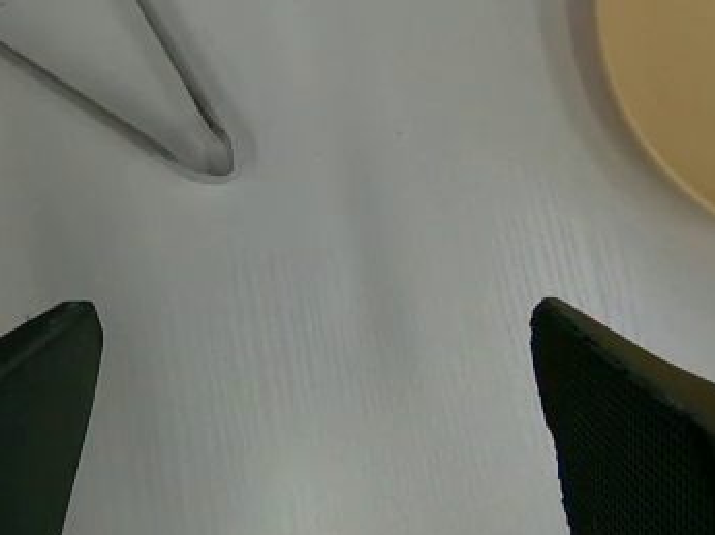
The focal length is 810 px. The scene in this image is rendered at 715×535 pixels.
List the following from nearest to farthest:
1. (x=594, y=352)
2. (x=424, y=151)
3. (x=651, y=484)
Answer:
(x=651, y=484)
(x=594, y=352)
(x=424, y=151)

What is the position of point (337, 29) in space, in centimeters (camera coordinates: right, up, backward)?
(-0.9, 10.2, -34.1)

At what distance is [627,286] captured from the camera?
35.4 cm

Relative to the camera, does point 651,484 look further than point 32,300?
No

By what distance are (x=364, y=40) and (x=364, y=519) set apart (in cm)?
19.9

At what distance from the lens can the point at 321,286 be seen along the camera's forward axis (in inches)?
13.21

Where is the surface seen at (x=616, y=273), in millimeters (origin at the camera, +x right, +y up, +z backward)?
(110, -2, -353)

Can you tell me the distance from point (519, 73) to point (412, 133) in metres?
0.055

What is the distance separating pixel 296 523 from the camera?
0.330 m

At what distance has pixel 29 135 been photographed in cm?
32.1

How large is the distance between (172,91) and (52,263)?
0.086m

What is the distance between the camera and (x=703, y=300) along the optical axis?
358mm

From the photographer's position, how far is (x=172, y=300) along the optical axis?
32.7cm

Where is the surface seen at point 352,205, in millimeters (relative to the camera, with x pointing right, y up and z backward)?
(-3, 26, -339)

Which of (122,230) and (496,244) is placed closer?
(122,230)

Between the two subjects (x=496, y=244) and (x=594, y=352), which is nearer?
(x=594, y=352)

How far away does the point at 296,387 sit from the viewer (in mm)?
332

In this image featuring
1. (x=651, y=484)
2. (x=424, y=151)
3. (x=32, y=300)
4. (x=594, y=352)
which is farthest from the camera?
(x=424, y=151)

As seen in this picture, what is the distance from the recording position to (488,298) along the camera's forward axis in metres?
0.345

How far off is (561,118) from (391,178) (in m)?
0.079

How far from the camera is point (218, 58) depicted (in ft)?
1.093

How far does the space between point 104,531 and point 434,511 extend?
0.436 feet

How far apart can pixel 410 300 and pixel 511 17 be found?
0.132 meters
